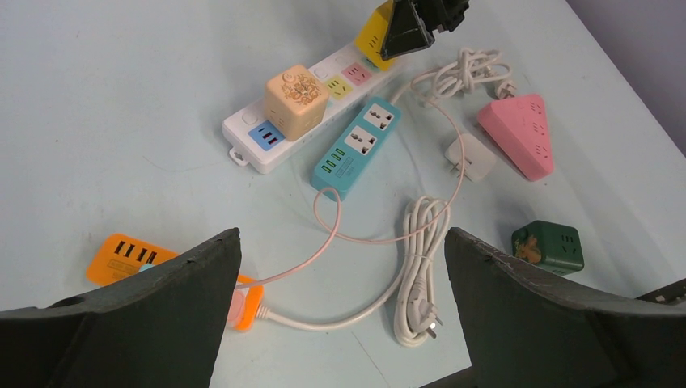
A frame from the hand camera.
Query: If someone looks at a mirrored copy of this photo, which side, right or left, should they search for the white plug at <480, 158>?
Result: left
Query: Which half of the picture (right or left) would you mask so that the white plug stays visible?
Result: left
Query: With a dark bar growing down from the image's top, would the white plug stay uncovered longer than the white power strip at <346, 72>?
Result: yes
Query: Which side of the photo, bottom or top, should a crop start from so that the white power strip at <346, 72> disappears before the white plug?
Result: top
